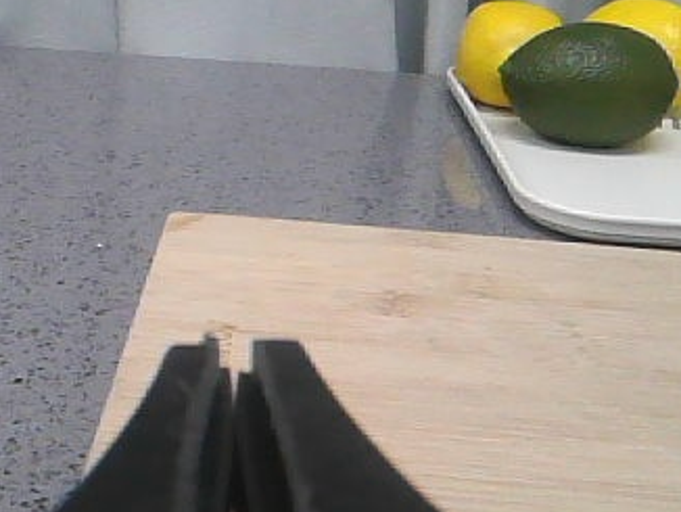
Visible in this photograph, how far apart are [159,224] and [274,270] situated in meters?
0.087

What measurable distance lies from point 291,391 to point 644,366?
0.231 metres

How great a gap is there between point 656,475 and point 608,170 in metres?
0.284

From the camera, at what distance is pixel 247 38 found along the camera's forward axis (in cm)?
68.5

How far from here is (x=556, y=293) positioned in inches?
14.11

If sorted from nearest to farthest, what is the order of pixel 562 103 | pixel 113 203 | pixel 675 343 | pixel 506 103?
pixel 675 343 < pixel 113 203 < pixel 562 103 < pixel 506 103

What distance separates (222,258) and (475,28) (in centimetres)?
31.2

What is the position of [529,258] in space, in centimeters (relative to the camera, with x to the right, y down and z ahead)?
(6.8, 0.0, 38.4)

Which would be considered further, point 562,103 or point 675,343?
point 562,103

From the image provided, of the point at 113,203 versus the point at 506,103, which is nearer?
the point at 113,203

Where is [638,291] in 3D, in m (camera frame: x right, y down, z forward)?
(0.101, 0.011, 0.367)

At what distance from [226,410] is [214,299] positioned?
0.212 meters

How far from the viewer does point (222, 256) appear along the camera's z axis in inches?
14.10

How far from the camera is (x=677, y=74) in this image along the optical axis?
1.975ft

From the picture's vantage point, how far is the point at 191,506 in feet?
0.272

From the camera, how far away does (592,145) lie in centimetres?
55.5

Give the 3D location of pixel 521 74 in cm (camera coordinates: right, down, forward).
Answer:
(9.4, -9.5, 54.2)

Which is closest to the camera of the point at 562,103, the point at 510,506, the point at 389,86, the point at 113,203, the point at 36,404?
the point at 510,506

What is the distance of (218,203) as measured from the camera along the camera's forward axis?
445mm

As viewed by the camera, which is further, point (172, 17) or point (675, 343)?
point (172, 17)

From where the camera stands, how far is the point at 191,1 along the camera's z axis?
0.671 meters

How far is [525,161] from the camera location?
0.529m

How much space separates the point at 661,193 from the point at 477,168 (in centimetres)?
8.5
